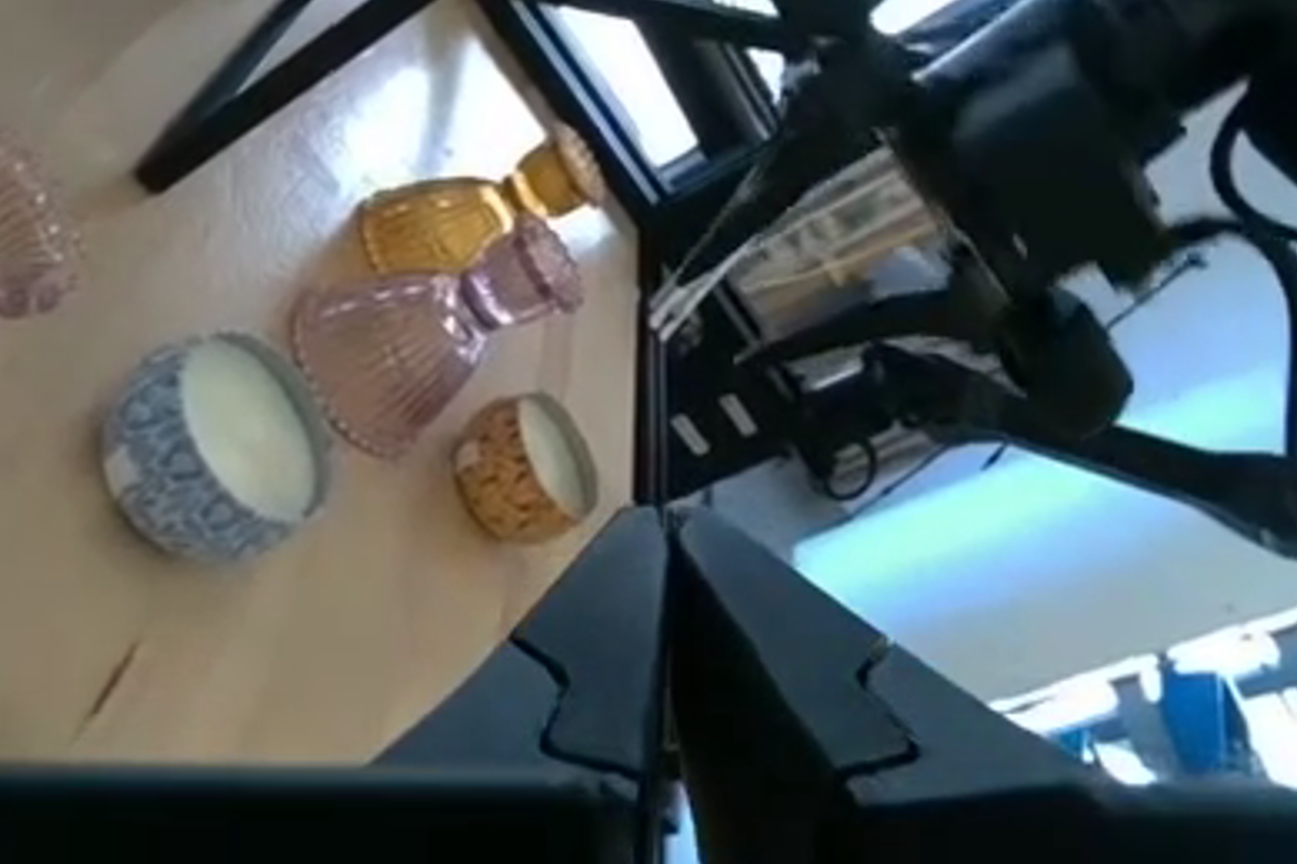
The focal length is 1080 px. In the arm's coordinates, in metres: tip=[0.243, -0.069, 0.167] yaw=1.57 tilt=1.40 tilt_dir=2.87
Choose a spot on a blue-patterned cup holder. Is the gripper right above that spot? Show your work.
Blue-patterned cup holder: pixel (218, 442)
Going straight down, the gripper lands: left of the picture
Gap right in the picture ~ 0.035 m
Gap up in the picture ~ 0.131 m
Picture right, in the arm's axes = (cos(yaw), sin(yaw)) = (cos(1.57), sin(1.57)) = (0.001, 1.000)
Picture up, in the arm's axes = (-sin(yaw), cos(yaw)) = (-1.000, 0.001)
Move = gap right * picture right + gap up * picture up = 0.035 * (0.001, 1.000) + 0.131 * (-1.000, 0.001) = (-0.131, 0.035) m
New position = tip + move = (0.243, -0.069) + (-0.131, 0.035) = (0.112, -0.034) m
Distance to move = sqrt((-0.131)**2 + 0.035**2) = 0.136 m
Lined up (within 0.02 m)? 0.136 >= 0.02, so no
